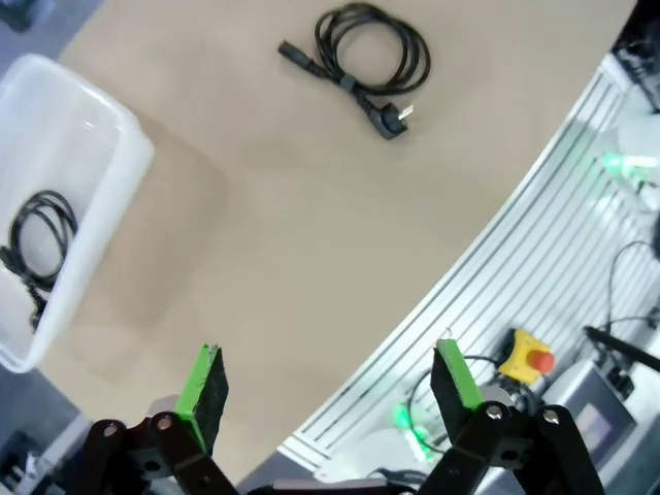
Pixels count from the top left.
Operator: What's the camera's distance to the point at 438,332 in centimetres? Tell me briefly.
Robot: Close to 61.5 cm.
Operator: Tell me how far into the scene the point at 31,209 sits, measured from the camera. [centimetres] Answer in a sentence.
Robot: The depth is 36.9 cm.
Operator: How far away does the red stop button sit from the point where this was shot in centimetres? Answer in a sentence.
Robot: That's 56.7 cm.
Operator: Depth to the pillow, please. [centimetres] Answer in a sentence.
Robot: This photo doesn't show any pillow.
